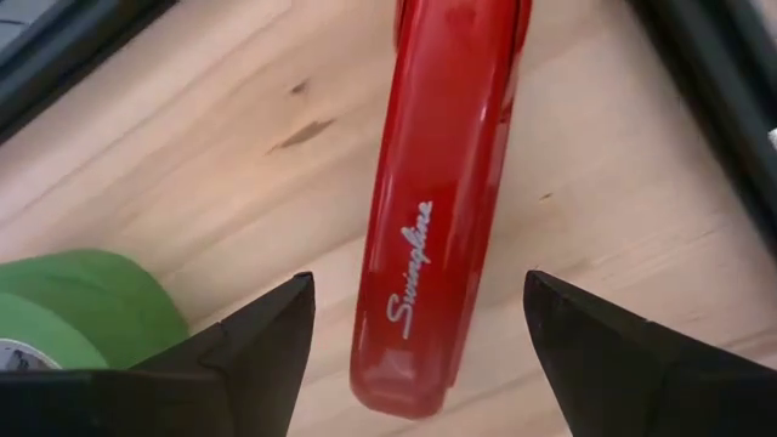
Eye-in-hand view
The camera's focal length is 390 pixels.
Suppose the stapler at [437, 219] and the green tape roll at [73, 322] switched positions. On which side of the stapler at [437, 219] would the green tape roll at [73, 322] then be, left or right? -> right
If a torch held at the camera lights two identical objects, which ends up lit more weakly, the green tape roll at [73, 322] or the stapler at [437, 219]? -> the green tape roll
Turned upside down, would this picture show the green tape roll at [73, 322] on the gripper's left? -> no
